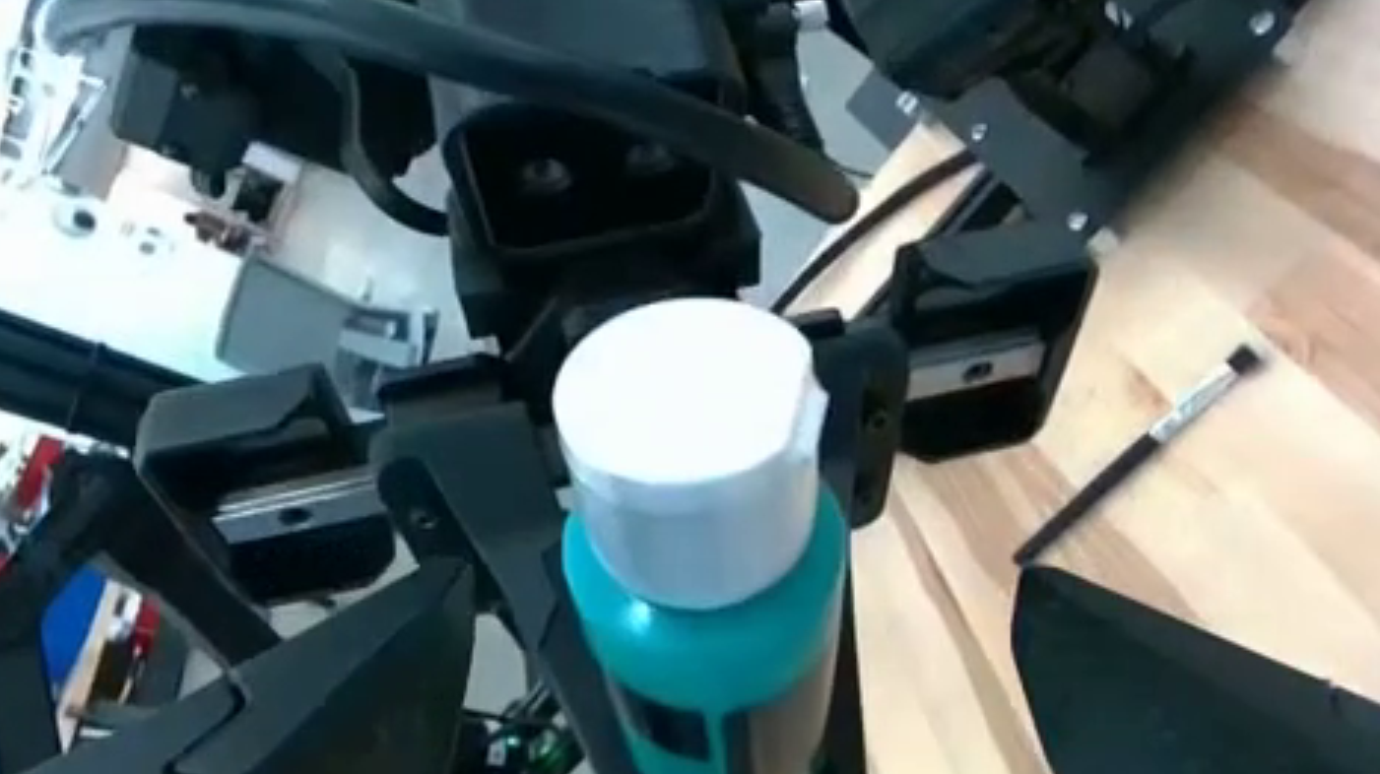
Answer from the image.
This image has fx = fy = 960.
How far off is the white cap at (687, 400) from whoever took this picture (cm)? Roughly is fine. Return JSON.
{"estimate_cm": 10}
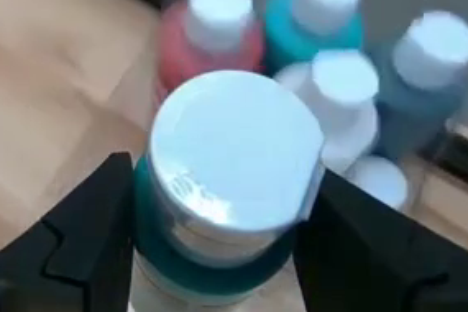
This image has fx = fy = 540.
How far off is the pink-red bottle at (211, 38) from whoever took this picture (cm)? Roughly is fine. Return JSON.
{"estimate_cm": 23}
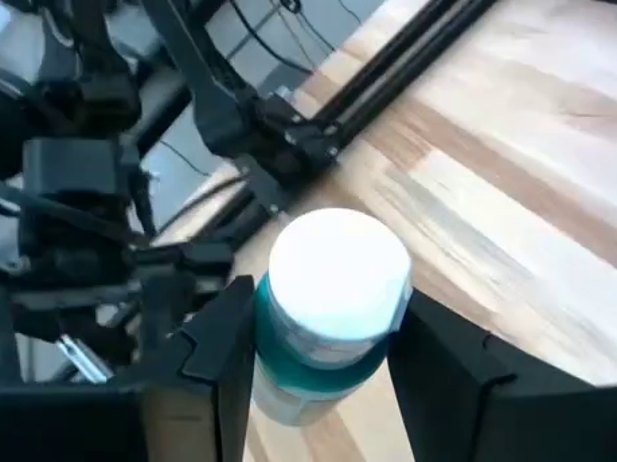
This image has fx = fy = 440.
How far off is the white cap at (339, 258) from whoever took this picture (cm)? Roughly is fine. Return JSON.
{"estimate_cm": 8}
